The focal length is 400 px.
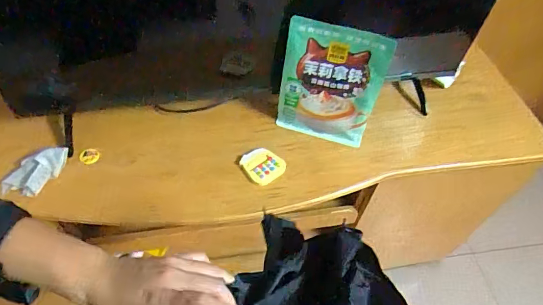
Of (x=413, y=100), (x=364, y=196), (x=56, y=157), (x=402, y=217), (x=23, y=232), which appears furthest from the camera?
(x=402, y=217)

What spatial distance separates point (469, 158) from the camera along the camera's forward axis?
884 mm

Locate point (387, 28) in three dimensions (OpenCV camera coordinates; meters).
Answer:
(0.242, -0.259, 0.841)

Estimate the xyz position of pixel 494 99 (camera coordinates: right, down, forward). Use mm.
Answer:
(561, -133, 1008)

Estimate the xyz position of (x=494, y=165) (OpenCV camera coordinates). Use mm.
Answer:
(507, 30, 912)

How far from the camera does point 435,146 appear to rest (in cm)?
91.9

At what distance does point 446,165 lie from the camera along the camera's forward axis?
2.859 feet

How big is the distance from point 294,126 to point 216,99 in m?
0.185

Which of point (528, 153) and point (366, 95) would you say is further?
point (528, 153)

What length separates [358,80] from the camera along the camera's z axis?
78.9 cm

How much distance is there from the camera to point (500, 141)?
3.061 feet

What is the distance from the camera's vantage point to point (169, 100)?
869mm

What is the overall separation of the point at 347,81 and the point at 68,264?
0.601 meters

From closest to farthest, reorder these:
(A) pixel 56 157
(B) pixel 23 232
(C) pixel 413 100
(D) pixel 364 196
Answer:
1. (B) pixel 23 232
2. (A) pixel 56 157
3. (D) pixel 364 196
4. (C) pixel 413 100

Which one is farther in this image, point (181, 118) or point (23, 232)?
point (181, 118)

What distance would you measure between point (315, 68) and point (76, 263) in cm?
57.3

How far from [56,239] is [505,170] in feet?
3.064

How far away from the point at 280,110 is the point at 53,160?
46.5 centimetres

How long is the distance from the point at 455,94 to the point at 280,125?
478mm

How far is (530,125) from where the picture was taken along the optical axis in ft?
3.075

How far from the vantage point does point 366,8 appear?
2.563 feet

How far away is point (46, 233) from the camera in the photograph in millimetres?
372
